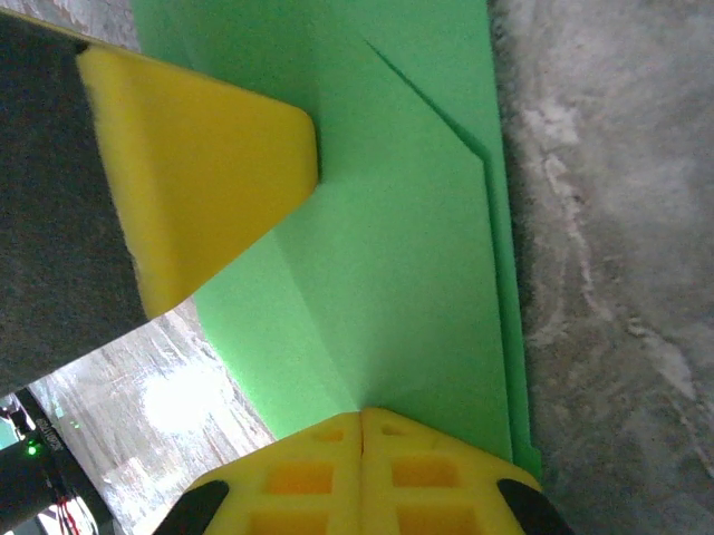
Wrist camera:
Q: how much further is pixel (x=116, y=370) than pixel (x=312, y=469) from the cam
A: Estimated 13.3 cm.
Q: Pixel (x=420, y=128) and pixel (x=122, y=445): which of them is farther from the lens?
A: Pixel (x=122, y=445), I'd say.
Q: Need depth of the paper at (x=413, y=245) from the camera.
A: 7.2 cm, roughly.
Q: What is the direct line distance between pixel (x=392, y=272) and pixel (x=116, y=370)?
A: Around 18.2 cm, point to point.
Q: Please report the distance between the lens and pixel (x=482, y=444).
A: 7.4 cm or so.
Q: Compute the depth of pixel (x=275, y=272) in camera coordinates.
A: The depth is 9.9 cm.
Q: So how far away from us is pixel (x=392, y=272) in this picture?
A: I'd say 7.6 cm.
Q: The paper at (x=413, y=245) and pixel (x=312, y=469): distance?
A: Somewhere around 4.0 cm.
